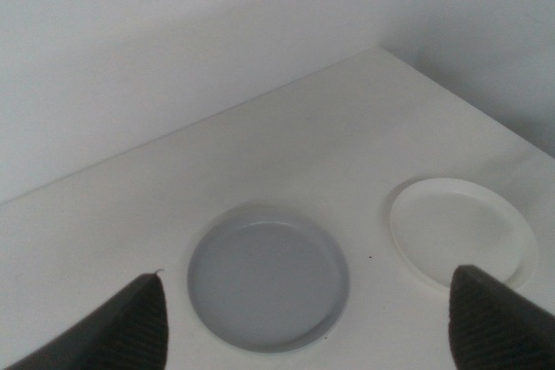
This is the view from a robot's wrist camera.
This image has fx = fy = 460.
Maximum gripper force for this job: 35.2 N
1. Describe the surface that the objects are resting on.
They are resting on a plain, pale flat surface with upright walls behind it.
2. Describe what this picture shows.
A grey round dish and a white round dish sit on a pale surface bordered by light walls, with two dark, blurry gripper fingers at the bottom edge.
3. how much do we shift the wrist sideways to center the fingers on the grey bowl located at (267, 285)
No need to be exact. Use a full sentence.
The horizontal offset in the image from the tool tip to the grey bowl located at (267, 285) is 3 cm left.
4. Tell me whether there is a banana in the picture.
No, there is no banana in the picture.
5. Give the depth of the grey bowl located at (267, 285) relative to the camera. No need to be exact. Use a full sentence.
Seen from the camera, the grey bowl located at (267, 285) lies at a depth of 55 cm.
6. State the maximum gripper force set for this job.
35.2 N
